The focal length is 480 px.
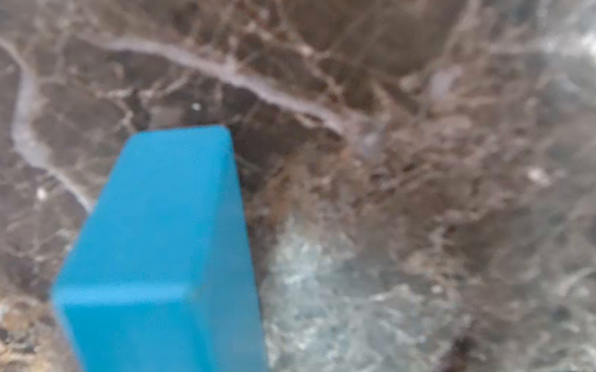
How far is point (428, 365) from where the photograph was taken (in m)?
0.096

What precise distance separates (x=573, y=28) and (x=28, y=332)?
0.336 feet

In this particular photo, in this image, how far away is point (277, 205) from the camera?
0.076 m

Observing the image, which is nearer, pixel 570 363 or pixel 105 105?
pixel 105 105

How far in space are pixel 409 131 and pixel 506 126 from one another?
0.013 metres

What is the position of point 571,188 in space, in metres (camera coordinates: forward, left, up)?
(0.074, -0.039, 0.000)

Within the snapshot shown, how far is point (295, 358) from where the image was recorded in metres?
0.096

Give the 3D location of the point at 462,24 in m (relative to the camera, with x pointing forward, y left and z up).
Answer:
(0.060, -0.020, 0.019)

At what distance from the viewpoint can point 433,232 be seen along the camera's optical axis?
0.079 m

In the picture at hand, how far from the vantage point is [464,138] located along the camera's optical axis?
6.9cm

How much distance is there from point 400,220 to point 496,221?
0.014 metres

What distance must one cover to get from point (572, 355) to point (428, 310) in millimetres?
28

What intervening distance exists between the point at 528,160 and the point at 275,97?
36 mm

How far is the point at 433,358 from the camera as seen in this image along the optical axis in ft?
0.313

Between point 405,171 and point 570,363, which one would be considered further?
point 570,363

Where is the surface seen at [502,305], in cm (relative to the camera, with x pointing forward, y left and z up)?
(8.7, -3.4, -1.8)

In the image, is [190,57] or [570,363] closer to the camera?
[190,57]

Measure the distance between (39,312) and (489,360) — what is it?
0.084 m

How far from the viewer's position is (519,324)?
3.54 inches

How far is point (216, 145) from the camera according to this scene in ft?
0.209

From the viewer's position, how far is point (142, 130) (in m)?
0.068
